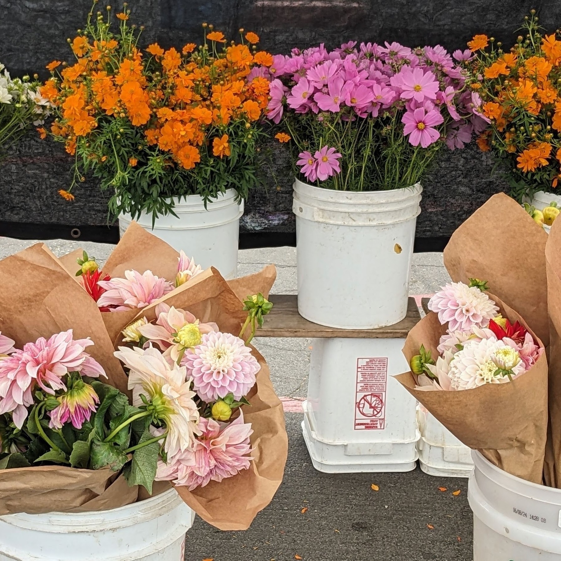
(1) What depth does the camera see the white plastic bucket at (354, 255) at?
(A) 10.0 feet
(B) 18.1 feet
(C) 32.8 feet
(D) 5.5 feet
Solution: A
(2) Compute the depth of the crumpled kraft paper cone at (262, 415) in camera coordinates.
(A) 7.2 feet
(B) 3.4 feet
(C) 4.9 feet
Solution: A
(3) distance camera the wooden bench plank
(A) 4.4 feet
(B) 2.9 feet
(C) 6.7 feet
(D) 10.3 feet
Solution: D
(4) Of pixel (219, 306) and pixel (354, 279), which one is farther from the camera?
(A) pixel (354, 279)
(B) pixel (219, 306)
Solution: A
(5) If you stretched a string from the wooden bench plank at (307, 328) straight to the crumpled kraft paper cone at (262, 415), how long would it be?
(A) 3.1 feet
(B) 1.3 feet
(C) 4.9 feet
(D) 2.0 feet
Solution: A
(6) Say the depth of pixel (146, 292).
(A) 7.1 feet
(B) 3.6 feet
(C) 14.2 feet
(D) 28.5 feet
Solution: A
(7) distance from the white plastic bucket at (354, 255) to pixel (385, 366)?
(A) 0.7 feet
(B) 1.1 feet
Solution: B
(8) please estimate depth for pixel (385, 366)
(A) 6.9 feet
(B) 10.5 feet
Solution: B
